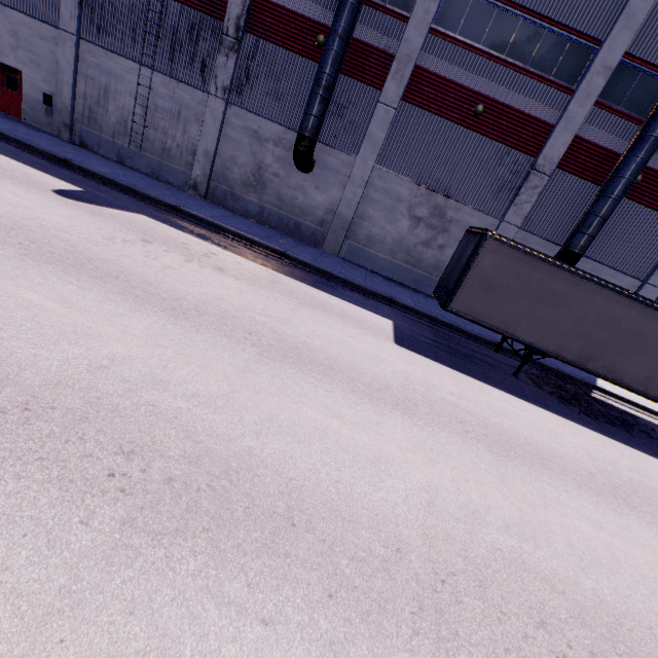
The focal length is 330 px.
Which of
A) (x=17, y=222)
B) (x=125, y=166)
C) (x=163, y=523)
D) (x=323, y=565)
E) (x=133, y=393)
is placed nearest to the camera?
(x=163, y=523)

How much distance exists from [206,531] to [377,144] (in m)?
17.4

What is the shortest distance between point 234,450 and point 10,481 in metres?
2.08

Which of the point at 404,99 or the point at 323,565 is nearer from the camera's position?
the point at 323,565

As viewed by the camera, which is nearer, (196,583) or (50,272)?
(196,583)

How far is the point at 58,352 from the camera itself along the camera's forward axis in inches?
179

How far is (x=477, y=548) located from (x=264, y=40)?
67.4 ft

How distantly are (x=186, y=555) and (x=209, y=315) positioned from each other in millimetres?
4971

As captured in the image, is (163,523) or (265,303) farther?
(265,303)

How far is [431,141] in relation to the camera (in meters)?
16.0

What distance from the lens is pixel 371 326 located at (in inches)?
420

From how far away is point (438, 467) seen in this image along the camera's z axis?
5496 millimetres

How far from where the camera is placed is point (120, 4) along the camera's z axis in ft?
51.7

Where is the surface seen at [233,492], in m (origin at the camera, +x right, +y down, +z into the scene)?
(-1.06, 1.84, 3.68)

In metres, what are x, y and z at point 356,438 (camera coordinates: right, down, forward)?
(0.44, 1.78, 5.34)

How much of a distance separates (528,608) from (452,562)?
94 centimetres

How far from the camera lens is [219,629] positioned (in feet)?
8.55

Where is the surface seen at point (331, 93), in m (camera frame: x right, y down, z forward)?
(0.11, -10.44, 14.55)

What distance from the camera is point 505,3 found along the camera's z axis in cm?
1398

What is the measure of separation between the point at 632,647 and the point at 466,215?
16.6 metres

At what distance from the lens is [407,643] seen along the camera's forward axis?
3023 mm

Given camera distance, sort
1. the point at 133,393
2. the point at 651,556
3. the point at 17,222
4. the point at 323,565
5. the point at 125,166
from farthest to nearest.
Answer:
the point at 125,166, the point at 17,222, the point at 651,556, the point at 133,393, the point at 323,565

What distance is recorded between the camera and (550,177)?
15906mm
